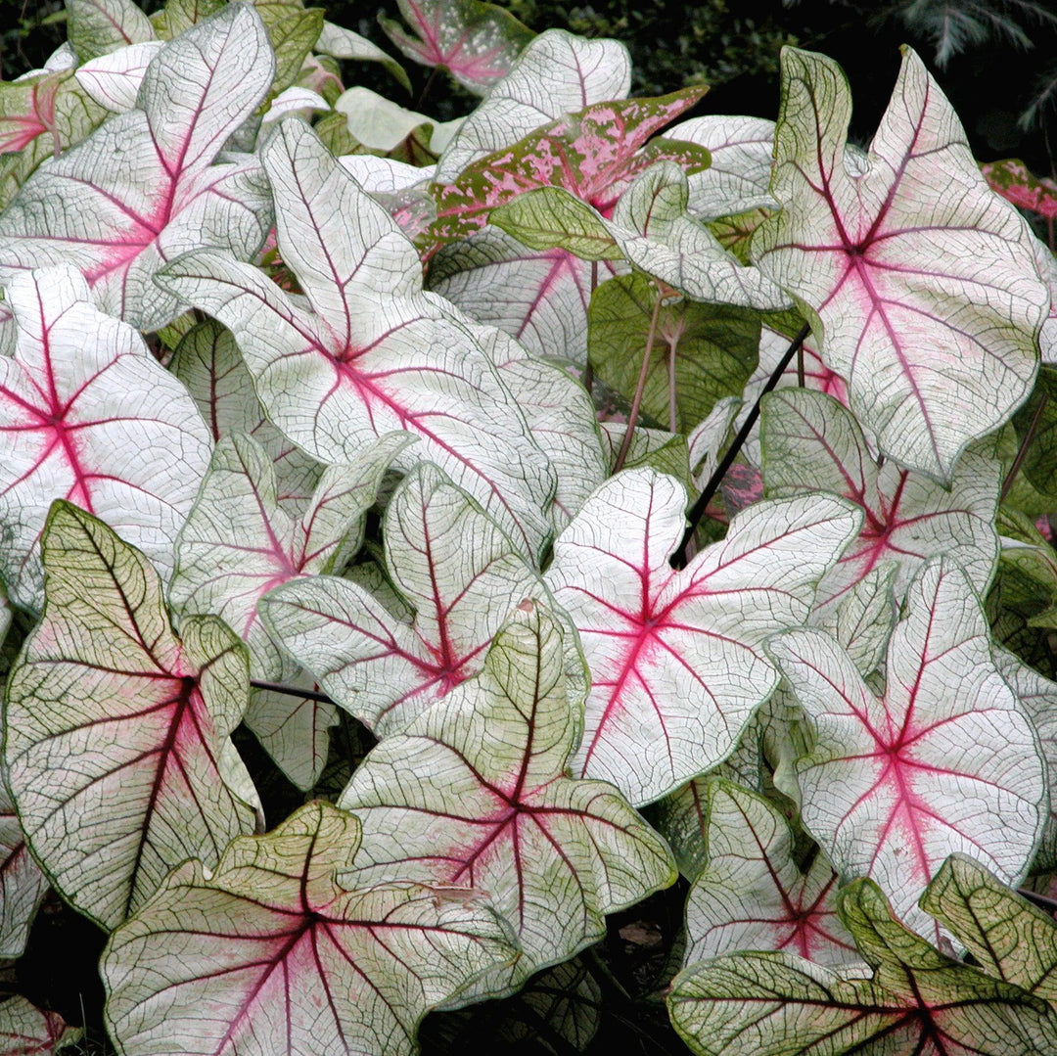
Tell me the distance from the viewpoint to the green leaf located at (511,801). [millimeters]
712 mm
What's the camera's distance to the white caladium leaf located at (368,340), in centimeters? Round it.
83 cm
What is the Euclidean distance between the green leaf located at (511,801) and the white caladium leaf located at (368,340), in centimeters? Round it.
26 cm
